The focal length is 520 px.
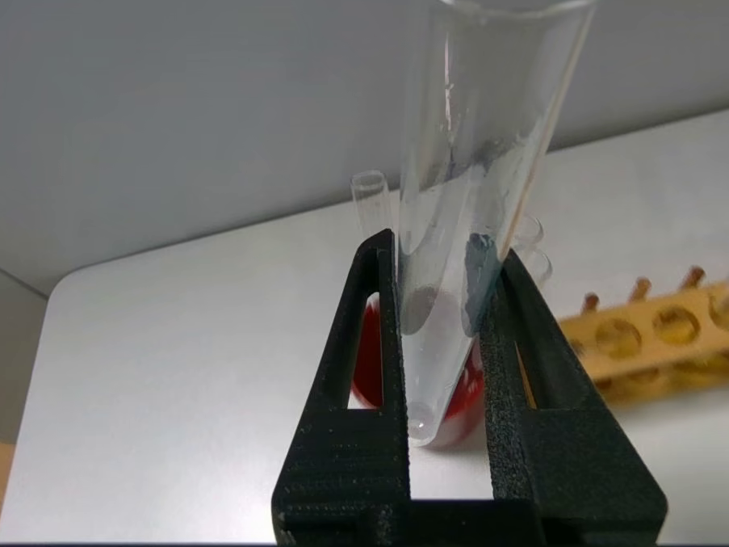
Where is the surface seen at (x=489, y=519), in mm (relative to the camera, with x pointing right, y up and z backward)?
(15, -29, -61)

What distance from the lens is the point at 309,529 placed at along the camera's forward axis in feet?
0.228

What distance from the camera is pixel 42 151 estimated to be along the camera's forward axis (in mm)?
384

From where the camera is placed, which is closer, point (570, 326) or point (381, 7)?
point (570, 326)

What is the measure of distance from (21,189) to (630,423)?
18.61 inches

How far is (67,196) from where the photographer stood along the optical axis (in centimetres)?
42.7

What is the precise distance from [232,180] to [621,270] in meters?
0.312

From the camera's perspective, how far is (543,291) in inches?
14.85

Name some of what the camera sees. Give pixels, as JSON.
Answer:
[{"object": "emptied blue tube", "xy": [469, 197]}]

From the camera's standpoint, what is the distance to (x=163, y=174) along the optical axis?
0.419 m

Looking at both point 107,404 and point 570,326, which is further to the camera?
point 107,404

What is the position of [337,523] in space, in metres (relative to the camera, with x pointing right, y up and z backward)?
(-0.003, -0.032, -0.068)

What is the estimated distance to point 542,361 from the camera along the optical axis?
9.1 centimetres

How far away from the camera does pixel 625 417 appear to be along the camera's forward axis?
325 millimetres

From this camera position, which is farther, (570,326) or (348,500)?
(570,326)

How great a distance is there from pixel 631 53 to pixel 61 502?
533 millimetres

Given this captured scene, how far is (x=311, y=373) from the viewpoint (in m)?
0.394

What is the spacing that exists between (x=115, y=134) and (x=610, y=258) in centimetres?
37.2
